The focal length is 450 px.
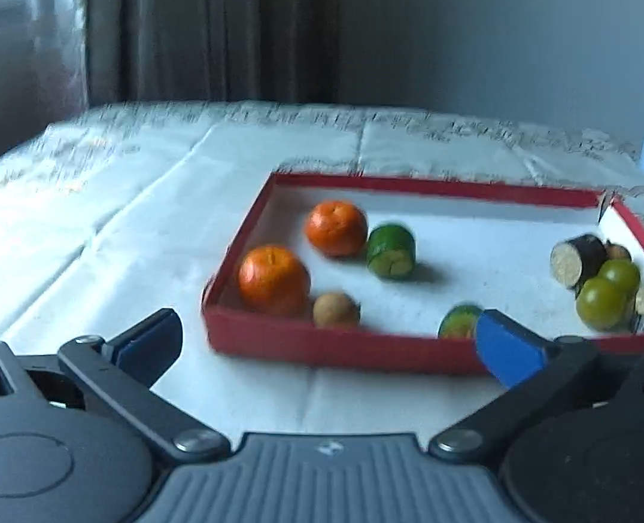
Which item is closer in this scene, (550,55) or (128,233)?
(128,233)

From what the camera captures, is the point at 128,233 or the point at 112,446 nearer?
the point at 112,446

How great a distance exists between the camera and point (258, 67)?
1.023 m

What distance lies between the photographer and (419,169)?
475 millimetres

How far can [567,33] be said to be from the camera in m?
0.939

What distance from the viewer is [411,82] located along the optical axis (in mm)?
1229

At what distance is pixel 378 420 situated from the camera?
0.210m

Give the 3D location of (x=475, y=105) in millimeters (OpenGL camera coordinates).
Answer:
(443, 440, -1173)

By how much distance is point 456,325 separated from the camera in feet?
0.748

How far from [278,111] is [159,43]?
13.41 inches

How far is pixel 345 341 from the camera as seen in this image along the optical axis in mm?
222

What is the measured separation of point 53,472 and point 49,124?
892 millimetres

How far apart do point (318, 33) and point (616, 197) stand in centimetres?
115.7

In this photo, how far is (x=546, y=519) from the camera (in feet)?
0.146

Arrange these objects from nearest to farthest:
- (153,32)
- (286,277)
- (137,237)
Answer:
(286,277)
(137,237)
(153,32)

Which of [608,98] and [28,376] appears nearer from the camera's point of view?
[28,376]

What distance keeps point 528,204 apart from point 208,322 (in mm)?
290

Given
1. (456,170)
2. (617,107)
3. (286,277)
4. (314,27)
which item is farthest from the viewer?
(314,27)

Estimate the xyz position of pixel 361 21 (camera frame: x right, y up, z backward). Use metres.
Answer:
(0.119, 0.719, -1.206)

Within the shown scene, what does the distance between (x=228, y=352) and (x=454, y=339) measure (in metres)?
0.121

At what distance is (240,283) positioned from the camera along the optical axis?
26.0cm

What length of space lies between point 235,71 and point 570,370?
104.4cm

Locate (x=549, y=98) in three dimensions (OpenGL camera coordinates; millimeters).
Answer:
(631, 435, -1060)
